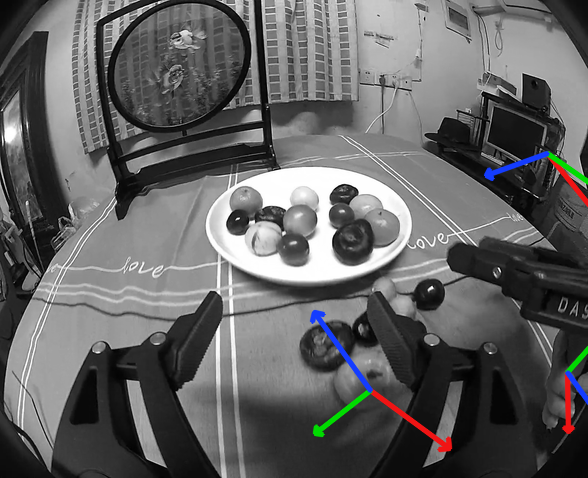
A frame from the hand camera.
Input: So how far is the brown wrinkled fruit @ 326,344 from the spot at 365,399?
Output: 4.9 cm.
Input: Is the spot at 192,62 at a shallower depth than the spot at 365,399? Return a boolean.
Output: False
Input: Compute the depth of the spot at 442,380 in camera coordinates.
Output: 4.8 cm.
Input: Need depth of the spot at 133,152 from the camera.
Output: 37.1 cm.
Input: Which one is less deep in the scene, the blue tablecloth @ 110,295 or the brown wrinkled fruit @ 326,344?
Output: The brown wrinkled fruit.
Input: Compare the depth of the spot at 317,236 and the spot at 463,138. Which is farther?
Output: The spot at 463,138.
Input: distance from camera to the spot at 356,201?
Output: 28.3 cm.
